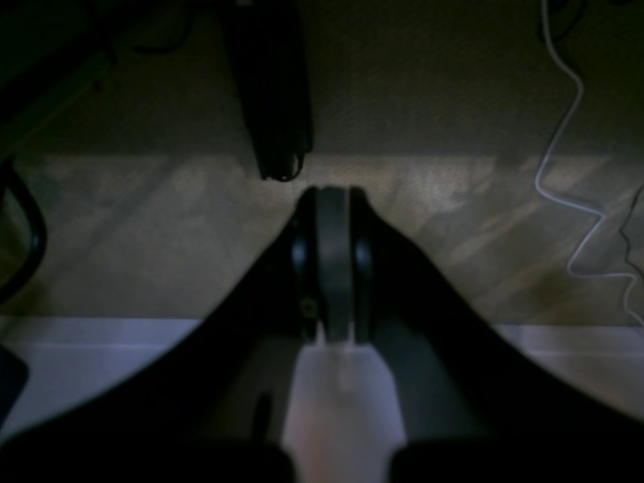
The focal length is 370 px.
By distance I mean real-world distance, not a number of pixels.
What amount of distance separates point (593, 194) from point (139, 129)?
3.048ft

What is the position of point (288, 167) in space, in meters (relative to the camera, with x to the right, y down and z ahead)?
(-0.061, -0.138, 0.691)

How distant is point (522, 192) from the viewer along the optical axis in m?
0.752

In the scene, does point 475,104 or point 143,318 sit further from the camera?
point 143,318

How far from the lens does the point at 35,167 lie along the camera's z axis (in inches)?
30.34

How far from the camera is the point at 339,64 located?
58.3 centimetres

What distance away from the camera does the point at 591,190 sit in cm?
74.8

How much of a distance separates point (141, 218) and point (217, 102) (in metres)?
0.354

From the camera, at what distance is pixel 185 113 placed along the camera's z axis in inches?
26.67

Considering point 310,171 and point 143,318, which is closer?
point 310,171

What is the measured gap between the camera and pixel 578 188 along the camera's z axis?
0.742m

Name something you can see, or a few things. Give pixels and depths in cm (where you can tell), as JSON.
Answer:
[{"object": "dark post", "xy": [274, 88], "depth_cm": 58.3}, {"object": "white cord", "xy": [539, 178]}]

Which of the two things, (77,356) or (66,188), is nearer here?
(66,188)

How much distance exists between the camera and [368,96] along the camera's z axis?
0.616 metres

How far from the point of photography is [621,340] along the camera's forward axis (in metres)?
1.129

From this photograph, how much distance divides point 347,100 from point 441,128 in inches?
7.05

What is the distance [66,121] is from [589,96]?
36.85 inches

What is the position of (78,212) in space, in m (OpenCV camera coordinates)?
(-0.538, -0.065, 0.850)
